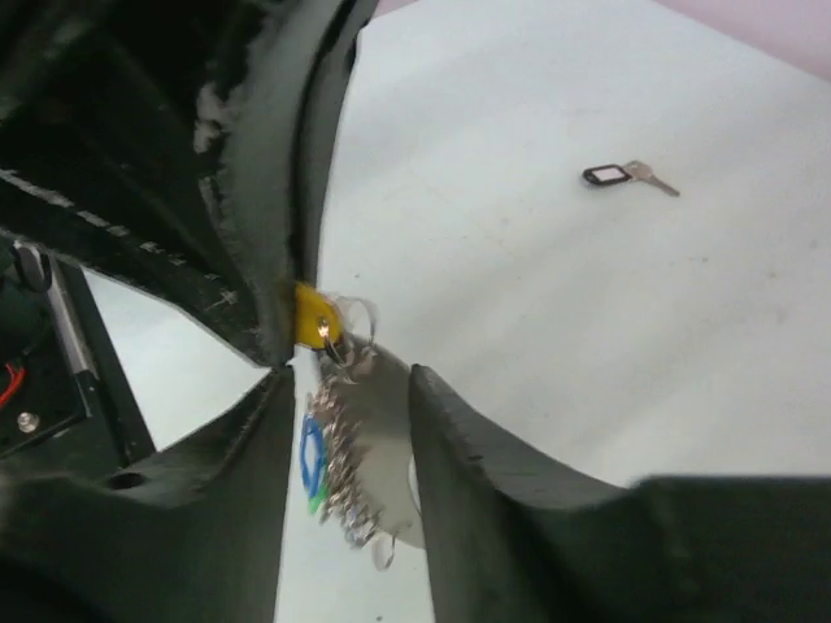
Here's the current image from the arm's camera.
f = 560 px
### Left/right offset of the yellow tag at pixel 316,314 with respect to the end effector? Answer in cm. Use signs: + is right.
-0.8

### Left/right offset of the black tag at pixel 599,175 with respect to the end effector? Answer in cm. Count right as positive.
21.7

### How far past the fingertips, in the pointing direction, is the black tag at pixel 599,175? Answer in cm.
32.4

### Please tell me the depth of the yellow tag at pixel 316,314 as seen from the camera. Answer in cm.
12.2

